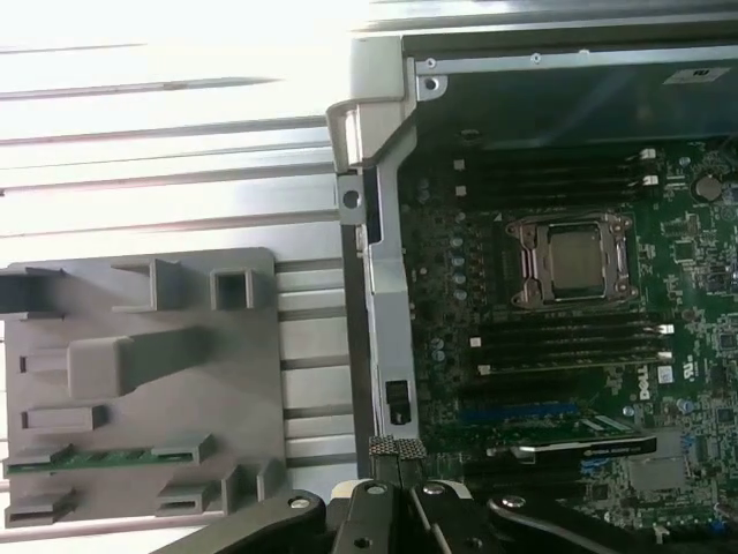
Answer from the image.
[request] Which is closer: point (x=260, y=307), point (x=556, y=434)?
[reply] point (x=556, y=434)
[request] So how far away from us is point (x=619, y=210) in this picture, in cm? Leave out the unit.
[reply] 36.3
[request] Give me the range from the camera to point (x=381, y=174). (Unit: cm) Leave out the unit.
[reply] 22.4
